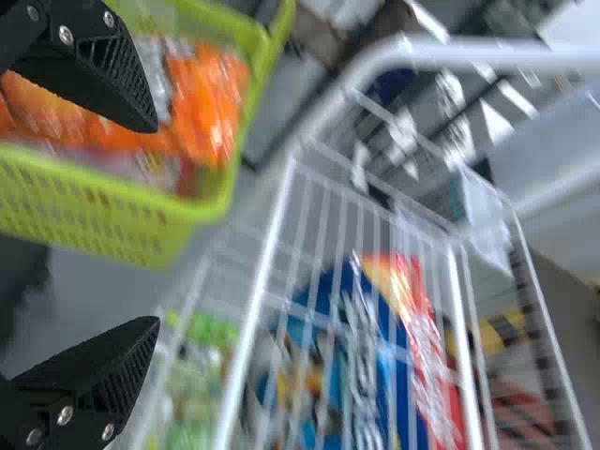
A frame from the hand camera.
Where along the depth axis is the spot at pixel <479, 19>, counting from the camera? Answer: 60.6 in.
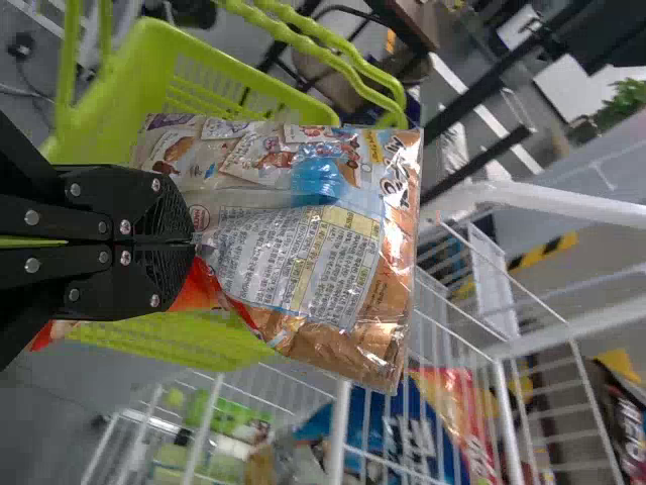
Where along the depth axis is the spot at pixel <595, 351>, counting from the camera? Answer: 57.3 in.
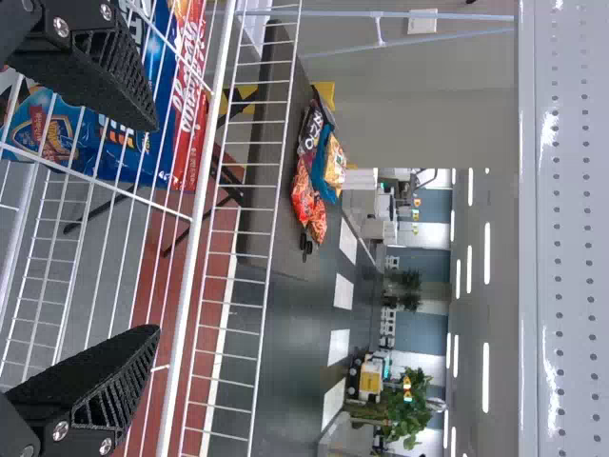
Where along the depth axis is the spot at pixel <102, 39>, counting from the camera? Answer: 4.6 in.
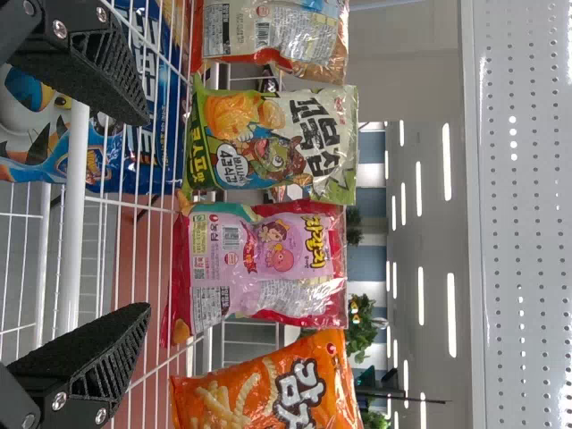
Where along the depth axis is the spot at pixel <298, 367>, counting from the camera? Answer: 16.6 in.
